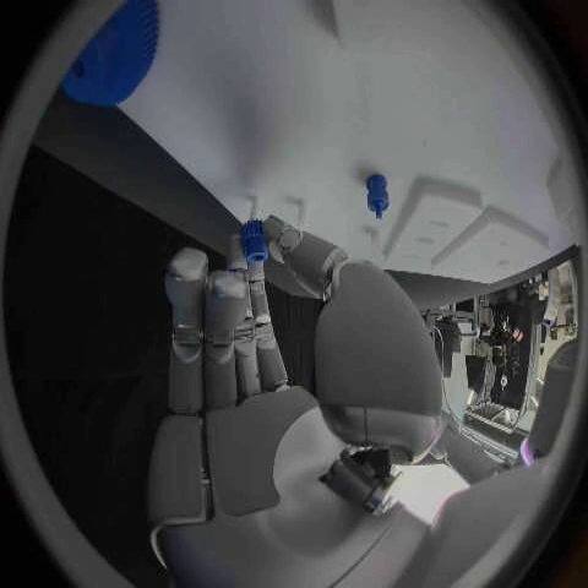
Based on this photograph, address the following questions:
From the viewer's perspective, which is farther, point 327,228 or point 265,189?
point 327,228

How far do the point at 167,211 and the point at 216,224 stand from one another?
0.223ft

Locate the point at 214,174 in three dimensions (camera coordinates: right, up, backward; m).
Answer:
(-0.056, 0.073, -0.106)

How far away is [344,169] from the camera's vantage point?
0.09 metres

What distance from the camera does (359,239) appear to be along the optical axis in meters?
0.17

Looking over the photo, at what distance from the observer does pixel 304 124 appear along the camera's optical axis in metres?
0.07

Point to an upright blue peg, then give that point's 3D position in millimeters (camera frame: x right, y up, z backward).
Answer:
(376,191), at (53, 49, -84)

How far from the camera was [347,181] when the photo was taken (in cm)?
9.8

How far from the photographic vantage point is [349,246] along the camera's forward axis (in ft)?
0.62

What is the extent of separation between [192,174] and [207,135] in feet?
0.14

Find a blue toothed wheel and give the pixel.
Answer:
[110,50]

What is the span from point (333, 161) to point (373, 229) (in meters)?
0.08

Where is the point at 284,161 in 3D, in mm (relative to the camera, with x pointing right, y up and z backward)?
(-3, 67, -91)

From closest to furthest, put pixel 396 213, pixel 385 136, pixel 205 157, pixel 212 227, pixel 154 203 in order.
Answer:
pixel 385 136 → pixel 205 157 → pixel 396 213 → pixel 154 203 → pixel 212 227

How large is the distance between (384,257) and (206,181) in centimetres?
20.8

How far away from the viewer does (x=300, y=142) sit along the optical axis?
0.08m

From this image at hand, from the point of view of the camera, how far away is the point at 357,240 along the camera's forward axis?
0.17 m

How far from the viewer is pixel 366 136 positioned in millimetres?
64
